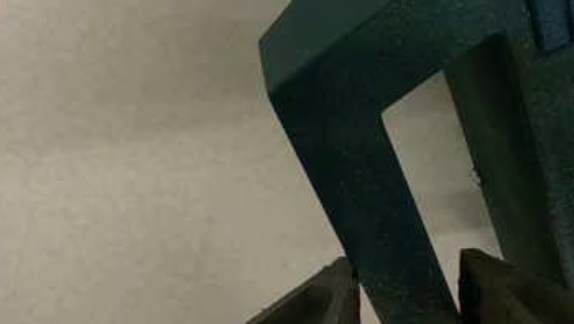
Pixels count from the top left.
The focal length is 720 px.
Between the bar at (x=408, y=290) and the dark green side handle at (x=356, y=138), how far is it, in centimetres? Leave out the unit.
3.6

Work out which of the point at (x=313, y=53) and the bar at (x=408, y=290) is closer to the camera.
point at (x=313, y=53)

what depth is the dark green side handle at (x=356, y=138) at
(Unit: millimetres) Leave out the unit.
115

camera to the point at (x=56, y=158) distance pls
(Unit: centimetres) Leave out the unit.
21.2

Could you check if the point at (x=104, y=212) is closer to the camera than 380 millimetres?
yep

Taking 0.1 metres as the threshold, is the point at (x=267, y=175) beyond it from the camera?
yep

